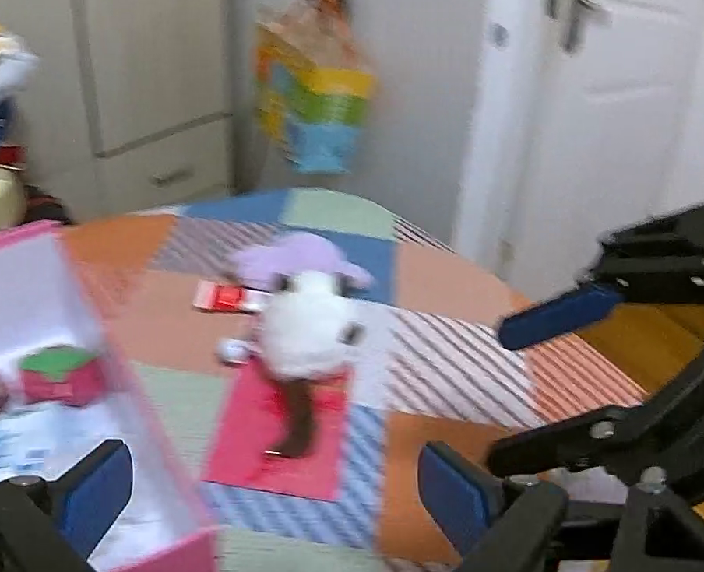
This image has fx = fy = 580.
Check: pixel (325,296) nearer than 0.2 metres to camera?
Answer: No.
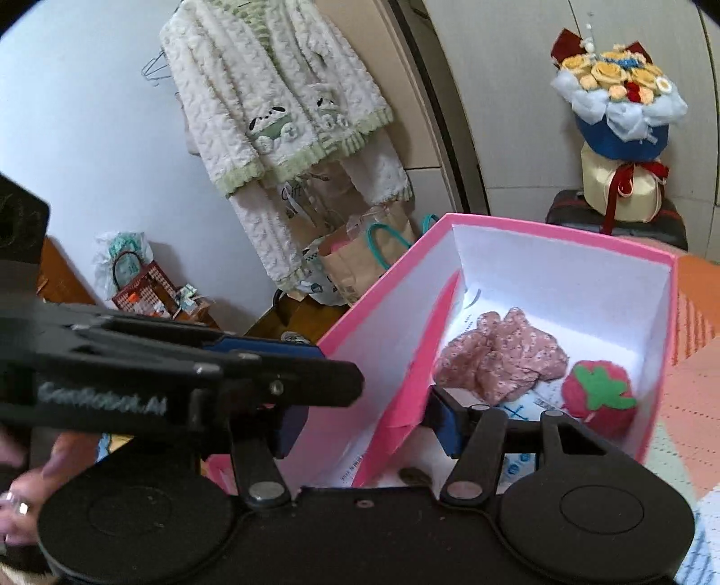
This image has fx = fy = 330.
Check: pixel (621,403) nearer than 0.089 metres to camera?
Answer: No.
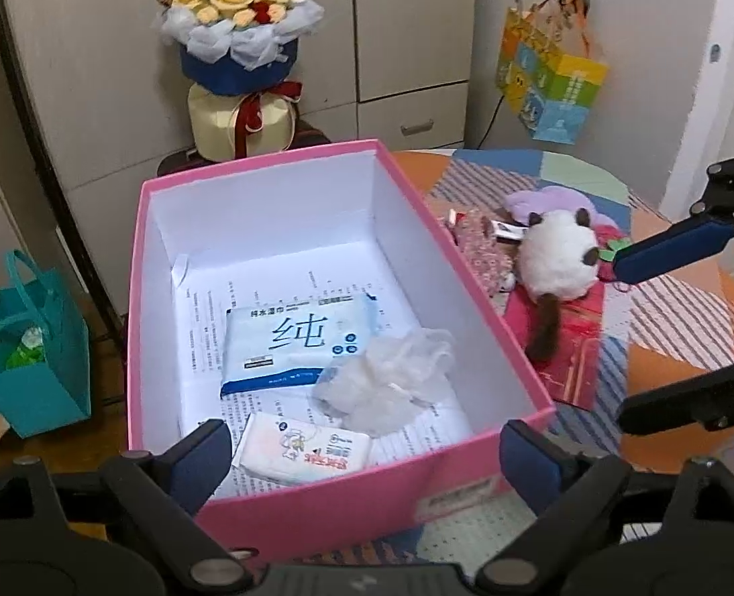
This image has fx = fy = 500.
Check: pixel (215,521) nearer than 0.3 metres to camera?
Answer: Yes.
